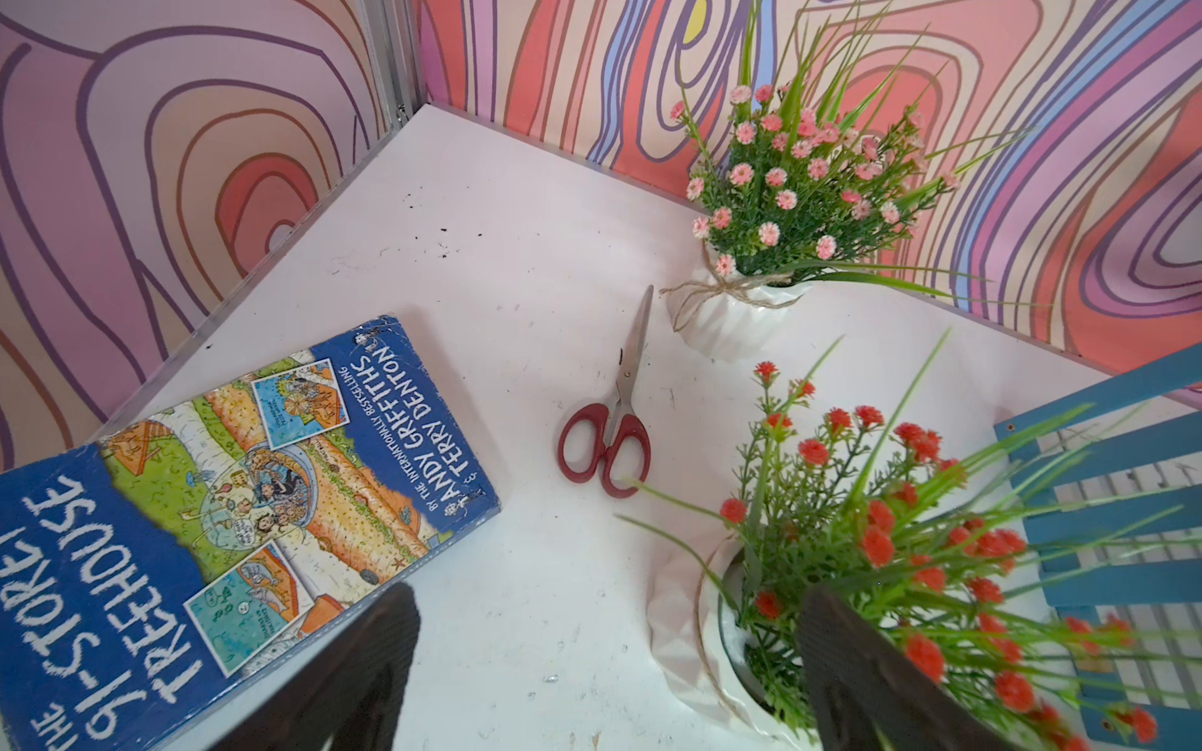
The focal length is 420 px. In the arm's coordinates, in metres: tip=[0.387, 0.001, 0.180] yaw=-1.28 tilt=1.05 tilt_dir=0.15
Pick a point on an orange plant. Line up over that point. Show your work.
Orange plant: pixel (878, 552)
Where the gripper would land: (531, 635)
Gap right in the picture ~ 0.078 m
Gap up in the picture ~ 0.013 m
Picture right, in the arm's axes = (cos(yaw), sin(yaw)) = (cos(-1.28), sin(-1.28)) = (0.287, -0.958)
Picture up, in the arm's axes = (-sin(yaw), cos(yaw)) = (0.958, 0.287)
Move = gap right * picture right + gap up * picture up = 0.078 * (0.287, -0.958) + 0.013 * (0.958, 0.287) = (0.035, -0.071) m
Target = tip + move = (0.387, 0.001) + (0.035, -0.071) = (0.422, -0.070) m
Length of the move = sqrt(0.035**2 + (-0.071)**2) = 0.079 m
Lined up before moving (within 0.02 m)? 0.079 >= 0.02, so no
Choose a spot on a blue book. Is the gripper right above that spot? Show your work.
Blue book: pixel (226, 486)
Where the gripper would land: (531, 635)
Gap right in the picture ~ -0.160 m
Gap up in the picture ~ 0.058 m
Picture right, in the arm's axes = (cos(yaw), sin(yaw)) = (cos(-1.28), sin(-1.28)) = (0.287, -0.958)
Picture up, in the arm's axes = (-sin(yaw), cos(yaw)) = (0.958, 0.287)
Move = gap right * picture right + gap up * picture up = -0.160 * (0.287, -0.958) + 0.058 * (0.958, 0.287) = (0.010, 0.170) m
Target = tip + move = (0.387, 0.001) + (0.010, 0.170) = (0.397, 0.171) m
Length of the move = sqrt(0.010**2 + 0.170**2) = 0.170 m
Lined up (within 0.02 m)? 0.170 >= 0.02, so no
